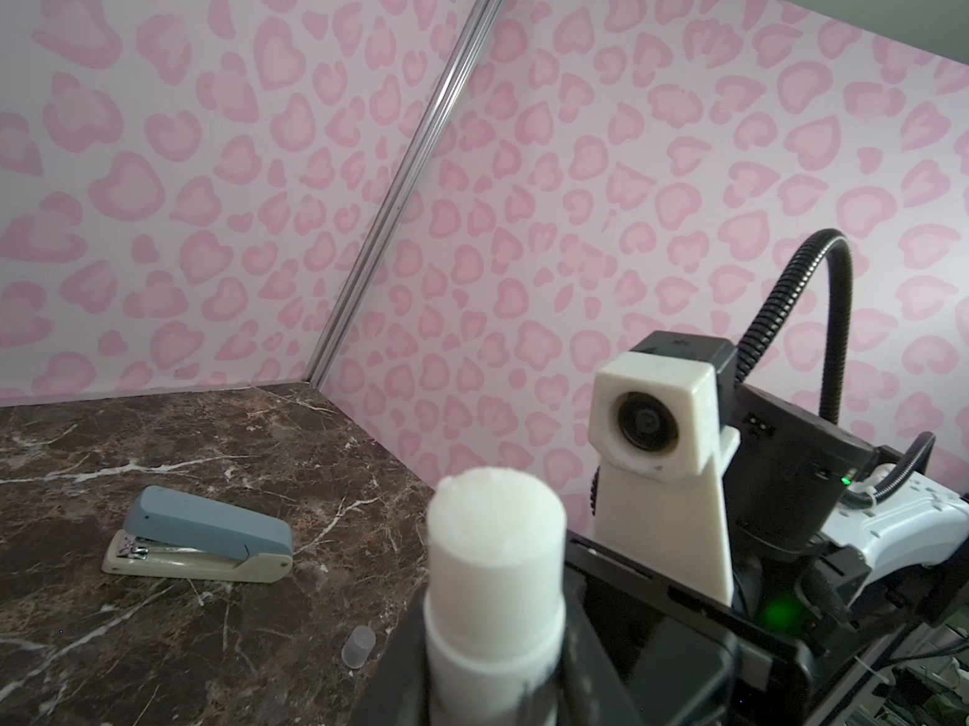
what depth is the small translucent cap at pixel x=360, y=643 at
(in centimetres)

40.8 cm, roughly.

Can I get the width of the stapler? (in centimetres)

roughly 7.3 cm

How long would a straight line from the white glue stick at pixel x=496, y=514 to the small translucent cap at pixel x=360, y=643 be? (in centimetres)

Roughly 43.0 cm in a straight line.

